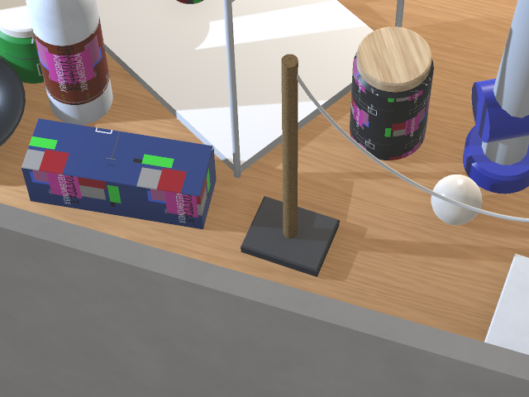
Query: Using depth, how far is the jar seen at (391, 93) from the box seen at (120, 173)?
[A] 0.31 m
[B] 0.20 m
Result: A
Query: The ball seen at (459, 193) from pixel (164, 207), distance?
[A] 0.33 m
[B] 0.63 m
[C] 0.17 m
Result: A
Query: what is distance of pixel (302, 241) to the camera
[A] 10.15 m
[B] 5.55 m
[C] 3.03 m
[D] 1.66 m
Result: D
Query: How much distance separates the camera from the jar seen at (391, 93)?
[A] 1.62 m
[B] 2.54 m
[C] 3.97 m
Result: A
Query: please estimate depth for the box seen at (120, 173)
[A] 0.81 m
[B] 6.80 m
[C] 3.35 m
[D] 1.65 m
Result: D
Query: What's the depth to the ball seen at (459, 193)?
[A] 1.64 m
[B] 2.42 m
Result: A
